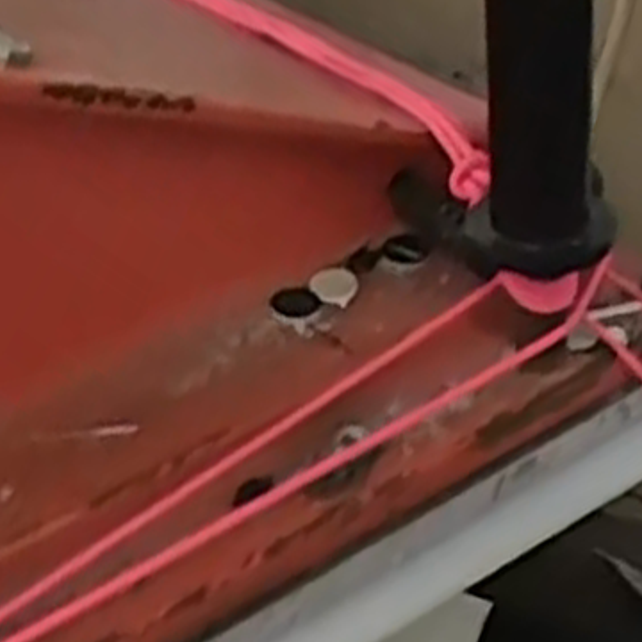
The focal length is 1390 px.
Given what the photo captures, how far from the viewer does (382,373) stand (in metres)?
0.466

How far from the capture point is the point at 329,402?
451 mm

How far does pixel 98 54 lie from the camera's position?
1.844 feet

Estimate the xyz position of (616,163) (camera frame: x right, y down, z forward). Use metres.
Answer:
(0.157, -0.084, 0.731)

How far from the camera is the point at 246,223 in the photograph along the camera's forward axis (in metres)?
0.473

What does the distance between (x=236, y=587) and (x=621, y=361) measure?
167mm

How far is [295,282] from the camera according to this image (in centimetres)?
50.1

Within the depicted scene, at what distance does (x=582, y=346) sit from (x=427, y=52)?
0.269 m

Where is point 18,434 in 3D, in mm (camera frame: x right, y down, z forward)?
(-97, 36, 448)

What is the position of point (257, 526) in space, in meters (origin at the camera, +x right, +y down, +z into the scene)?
(-0.020, 0.064, 0.434)

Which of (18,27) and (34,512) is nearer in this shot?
(34,512)

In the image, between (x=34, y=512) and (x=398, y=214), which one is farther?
(x=398, y=214)

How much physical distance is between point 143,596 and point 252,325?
111 mm

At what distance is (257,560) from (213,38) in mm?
238

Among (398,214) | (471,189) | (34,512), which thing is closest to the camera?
(34,512)

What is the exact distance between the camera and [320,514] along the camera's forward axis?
0.438m

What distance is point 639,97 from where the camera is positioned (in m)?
0.691

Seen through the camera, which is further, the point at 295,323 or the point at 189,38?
the point at 189,38

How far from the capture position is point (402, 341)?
465 mm

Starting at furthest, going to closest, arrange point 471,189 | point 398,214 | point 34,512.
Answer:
1. point 398,214
2. point 471,189
3. point 34,512

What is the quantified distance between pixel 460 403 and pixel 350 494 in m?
0.054

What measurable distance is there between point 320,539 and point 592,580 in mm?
169

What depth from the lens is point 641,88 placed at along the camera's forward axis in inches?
26.91
